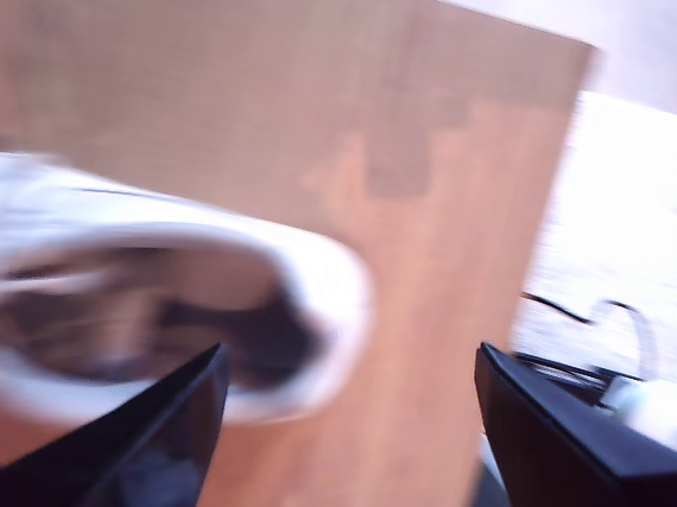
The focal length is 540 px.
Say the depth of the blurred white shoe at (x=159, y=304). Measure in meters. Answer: about 0.279 meters
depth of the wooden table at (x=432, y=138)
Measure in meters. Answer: about 0.283 meters
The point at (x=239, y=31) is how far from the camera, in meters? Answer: about 0.281 meters
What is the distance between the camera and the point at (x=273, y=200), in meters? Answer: about 0.281 meters
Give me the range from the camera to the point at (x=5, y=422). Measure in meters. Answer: about 0.279 meters
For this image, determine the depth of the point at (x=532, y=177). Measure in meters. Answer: about 0.285 meters
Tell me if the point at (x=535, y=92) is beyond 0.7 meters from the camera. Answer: no
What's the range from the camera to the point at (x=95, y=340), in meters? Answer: about 0.280 meters
